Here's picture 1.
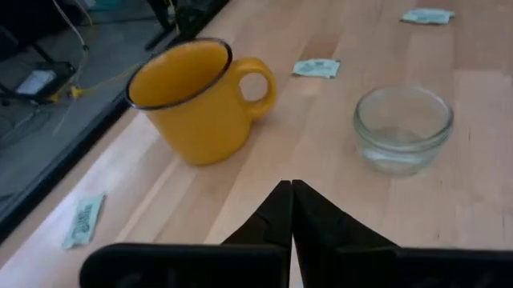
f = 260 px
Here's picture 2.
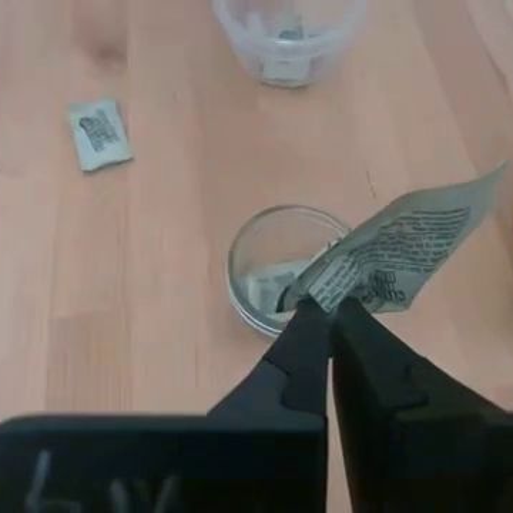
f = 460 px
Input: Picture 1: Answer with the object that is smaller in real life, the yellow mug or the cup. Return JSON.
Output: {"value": "cup"}
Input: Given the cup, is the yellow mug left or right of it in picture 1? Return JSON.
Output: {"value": "left"}
